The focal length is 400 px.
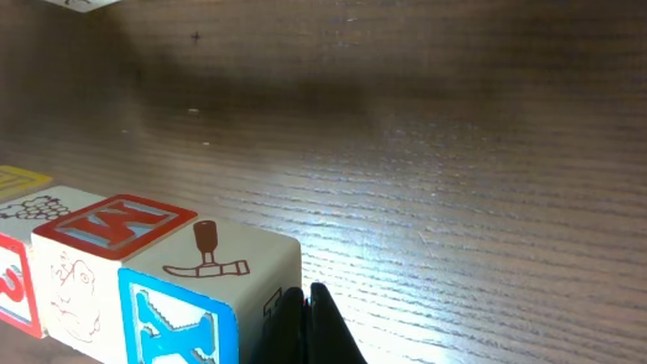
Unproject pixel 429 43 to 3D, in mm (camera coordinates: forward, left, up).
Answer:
(159, -41, 54)

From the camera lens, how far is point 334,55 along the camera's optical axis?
0.555 feet

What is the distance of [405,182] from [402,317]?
5.8cm

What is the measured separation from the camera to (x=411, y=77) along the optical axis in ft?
0.533

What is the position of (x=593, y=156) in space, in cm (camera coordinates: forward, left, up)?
(14.9, -9.6, 0.9)

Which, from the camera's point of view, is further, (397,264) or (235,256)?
(397,264)

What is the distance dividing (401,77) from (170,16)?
115 millimetres

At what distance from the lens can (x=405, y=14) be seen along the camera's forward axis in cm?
16.0

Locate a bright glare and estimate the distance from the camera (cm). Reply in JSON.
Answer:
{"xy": [389, 312], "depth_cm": 17.7}

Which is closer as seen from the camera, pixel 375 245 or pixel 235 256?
pixel 235 256

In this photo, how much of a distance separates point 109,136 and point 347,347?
191mm

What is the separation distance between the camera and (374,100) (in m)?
0.167

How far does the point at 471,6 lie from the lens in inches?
6.04

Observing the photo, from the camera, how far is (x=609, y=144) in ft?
0.484

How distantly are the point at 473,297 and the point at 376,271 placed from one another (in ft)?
0.128

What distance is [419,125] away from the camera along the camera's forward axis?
16.4 centimetres

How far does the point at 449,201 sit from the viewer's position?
16.4 cm

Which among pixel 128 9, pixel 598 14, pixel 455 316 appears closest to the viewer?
pixel 598 14
